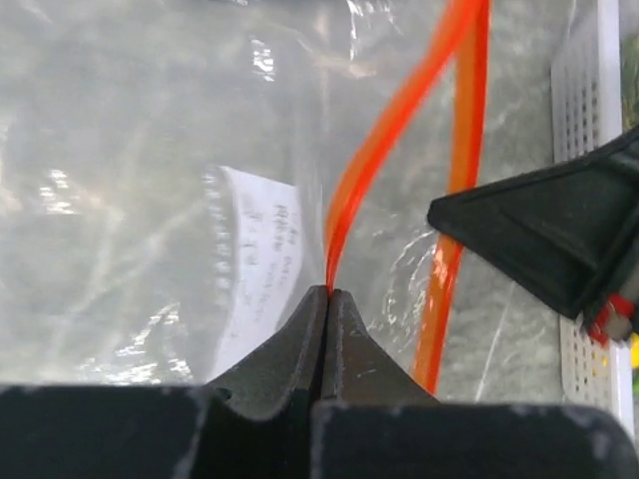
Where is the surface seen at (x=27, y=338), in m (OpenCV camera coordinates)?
(-0.176, 0.060, 0.324)

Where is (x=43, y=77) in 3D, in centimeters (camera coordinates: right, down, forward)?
(-16.9, -9.9, 32.9)

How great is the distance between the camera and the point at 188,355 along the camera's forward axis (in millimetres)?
344

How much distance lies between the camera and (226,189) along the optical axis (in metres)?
0.35

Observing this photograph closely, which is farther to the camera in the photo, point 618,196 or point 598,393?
point 598,393

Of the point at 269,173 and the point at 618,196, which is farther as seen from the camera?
the point at 269,173

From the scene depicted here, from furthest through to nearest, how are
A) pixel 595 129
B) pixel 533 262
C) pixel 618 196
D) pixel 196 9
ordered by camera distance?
pixel 196 9 > pixel 595 129 > pixel 533 262 > pixel 618 196

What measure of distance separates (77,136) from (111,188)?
0.04 metres

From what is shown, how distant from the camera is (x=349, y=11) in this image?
0.37m

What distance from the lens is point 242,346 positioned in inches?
13.82

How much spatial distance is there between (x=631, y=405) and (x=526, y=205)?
171 millimetres

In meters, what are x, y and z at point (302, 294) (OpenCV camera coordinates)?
(-0.011, 0.038, 0.360)

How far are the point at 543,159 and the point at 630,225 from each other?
0.789ft

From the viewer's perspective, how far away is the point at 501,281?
39.1cm

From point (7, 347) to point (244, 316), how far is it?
14.1 centimetres

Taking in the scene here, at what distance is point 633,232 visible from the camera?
0.18 metres

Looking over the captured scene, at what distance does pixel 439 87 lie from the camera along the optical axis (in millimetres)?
383

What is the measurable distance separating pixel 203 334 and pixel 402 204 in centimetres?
16.5

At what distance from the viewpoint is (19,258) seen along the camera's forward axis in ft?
1.06

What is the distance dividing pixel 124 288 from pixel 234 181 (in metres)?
0.10

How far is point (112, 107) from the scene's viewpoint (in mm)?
336

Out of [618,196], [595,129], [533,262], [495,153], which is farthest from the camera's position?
[495,153]
